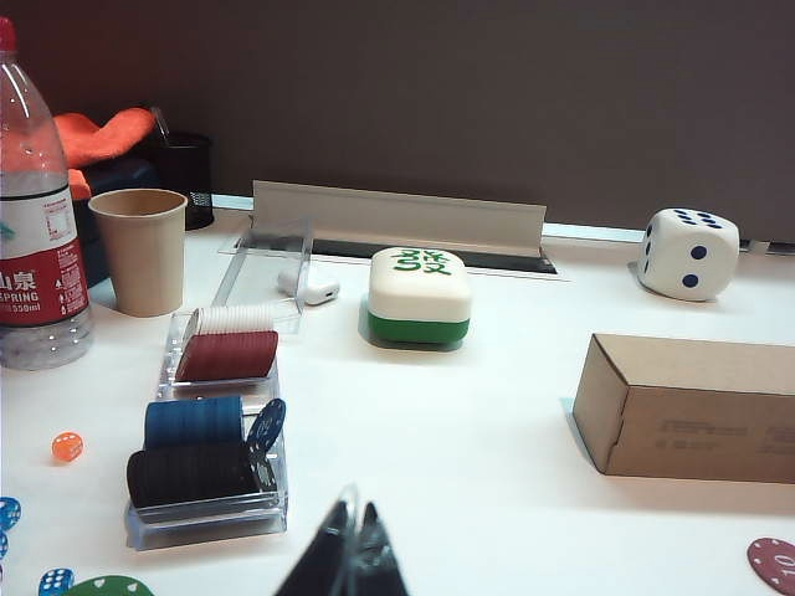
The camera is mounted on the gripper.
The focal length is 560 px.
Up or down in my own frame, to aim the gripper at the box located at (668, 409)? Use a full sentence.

For pointing at the box located at (668, 409), the required vertical shift in the gripper's frame is down.

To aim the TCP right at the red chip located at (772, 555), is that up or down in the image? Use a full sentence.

In the wrist camera image, pointing straight at the red chip located at (772, 555) requires the gripper to move down.

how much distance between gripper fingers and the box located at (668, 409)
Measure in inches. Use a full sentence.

The separation between the fingertips and the box located at (668, 409) measures 11.6 in.

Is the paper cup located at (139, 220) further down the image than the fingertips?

No.

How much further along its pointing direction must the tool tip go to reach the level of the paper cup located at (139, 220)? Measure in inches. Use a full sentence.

Along where the gripper points, the separation between its tips and the paper cup located at (139, 220) is 13.6 in.

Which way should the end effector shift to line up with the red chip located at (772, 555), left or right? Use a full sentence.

To bring the tool in line with the red chip located at (772, 555), nudge it right.

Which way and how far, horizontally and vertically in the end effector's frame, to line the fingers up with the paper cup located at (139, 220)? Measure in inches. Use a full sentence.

To line the gripper up with the paper cup located at (139, 220) in its own frame, it should move 7.9 in to the left and 3.1 in down.

